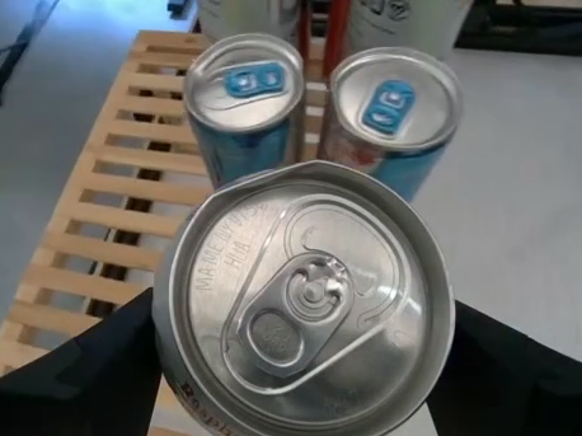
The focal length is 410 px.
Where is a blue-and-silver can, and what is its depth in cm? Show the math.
Location: (244, 84)
Endpoints: (191, 123), (304, 85)
Span in pixels = √((304 - 191)² + (123 - 85)²) = 119 px
Actual span ≈ 4.7 cm
Depth = focal length · actual span / span in pixels = 410 · 4.7 / 119 = 16.2 cm
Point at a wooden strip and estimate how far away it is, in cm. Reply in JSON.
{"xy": [70, 281], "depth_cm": 27.6}
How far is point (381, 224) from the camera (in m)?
0.082
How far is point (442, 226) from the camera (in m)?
0.455
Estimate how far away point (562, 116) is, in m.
0.507
